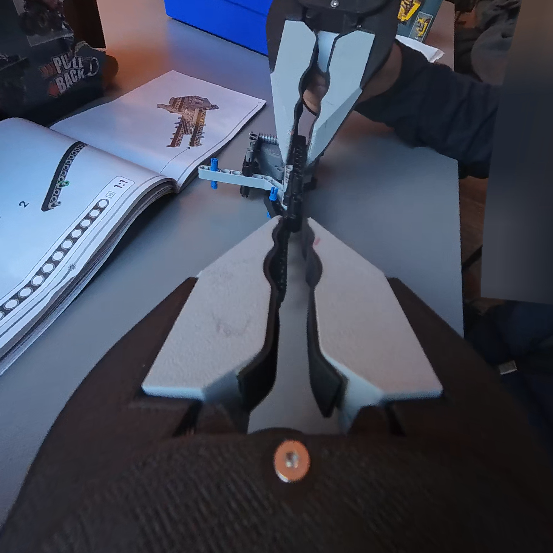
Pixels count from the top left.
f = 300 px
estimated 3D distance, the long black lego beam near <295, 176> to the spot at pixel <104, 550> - 0.167 metres.
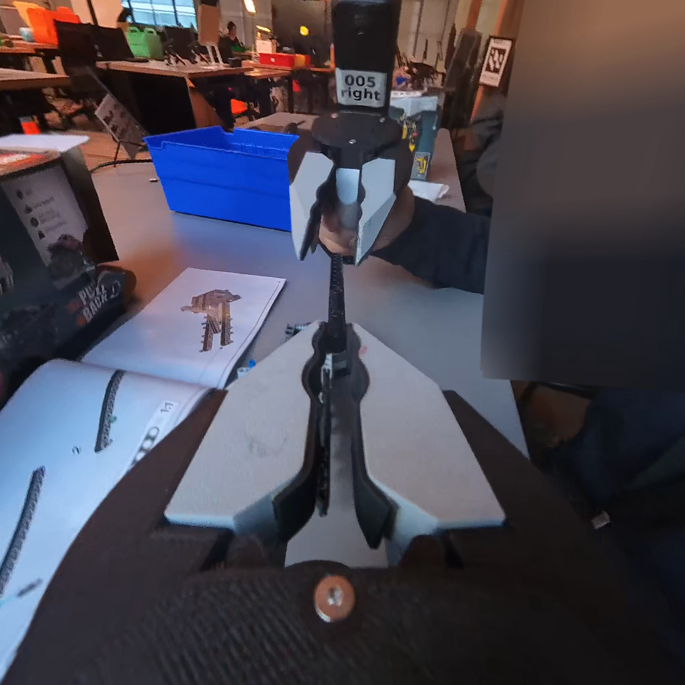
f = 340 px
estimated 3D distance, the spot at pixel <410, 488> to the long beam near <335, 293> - 0.120 metres.
